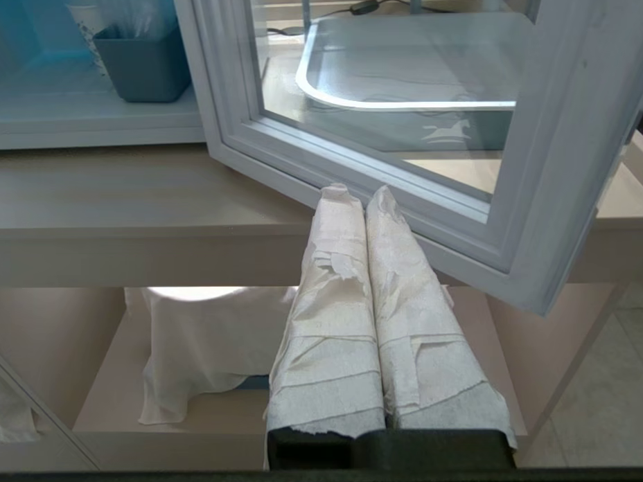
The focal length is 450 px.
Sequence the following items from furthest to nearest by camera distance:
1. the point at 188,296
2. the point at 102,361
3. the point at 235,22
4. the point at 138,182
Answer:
the point at 102,361, the point at 188,296, the point at 138,182, the point at 235,22

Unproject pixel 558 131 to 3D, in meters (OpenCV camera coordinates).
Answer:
(0.129, -0.060, 0.243)

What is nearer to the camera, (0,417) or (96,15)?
(96,15)

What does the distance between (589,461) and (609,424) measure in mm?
143

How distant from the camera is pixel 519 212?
284 millimetres

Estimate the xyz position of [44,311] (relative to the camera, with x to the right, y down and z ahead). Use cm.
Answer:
(-46.8, 12.0, 75.6)

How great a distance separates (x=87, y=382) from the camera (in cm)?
87.5

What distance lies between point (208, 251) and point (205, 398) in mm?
481

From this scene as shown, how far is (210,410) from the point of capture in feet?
2.739

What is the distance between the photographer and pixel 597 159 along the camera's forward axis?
0.234 meters

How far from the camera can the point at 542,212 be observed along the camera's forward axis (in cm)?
27.0

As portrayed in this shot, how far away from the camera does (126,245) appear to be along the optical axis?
0.473m

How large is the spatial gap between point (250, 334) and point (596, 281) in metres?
0.518

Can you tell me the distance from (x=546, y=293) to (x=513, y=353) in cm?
61.1

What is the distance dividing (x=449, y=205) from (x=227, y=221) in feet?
0.731

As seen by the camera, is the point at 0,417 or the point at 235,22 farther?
the point at 0,417

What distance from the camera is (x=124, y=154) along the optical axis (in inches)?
21.90

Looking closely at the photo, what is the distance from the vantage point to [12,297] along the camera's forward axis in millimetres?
687

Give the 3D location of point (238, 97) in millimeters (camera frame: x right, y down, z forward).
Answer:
(-82, -140, 441)

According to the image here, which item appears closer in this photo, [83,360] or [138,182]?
[138,182]

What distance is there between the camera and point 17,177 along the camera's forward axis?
53.1 cm

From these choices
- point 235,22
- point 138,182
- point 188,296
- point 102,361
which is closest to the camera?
point 235,22

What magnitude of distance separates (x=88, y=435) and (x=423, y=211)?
803 millimetres
